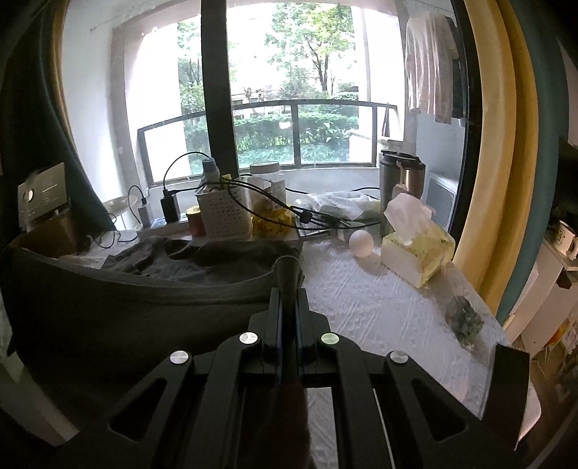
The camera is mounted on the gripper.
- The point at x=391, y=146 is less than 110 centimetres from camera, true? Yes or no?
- no
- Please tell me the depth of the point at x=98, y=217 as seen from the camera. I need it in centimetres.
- 53.4 centimetres
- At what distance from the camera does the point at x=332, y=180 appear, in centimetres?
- 192.2 centimetres
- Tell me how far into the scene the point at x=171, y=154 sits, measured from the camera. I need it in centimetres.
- 182.3 centimetres
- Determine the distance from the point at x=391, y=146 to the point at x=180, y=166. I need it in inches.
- 78.0 inches
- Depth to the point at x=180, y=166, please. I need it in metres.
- 1.906 metres
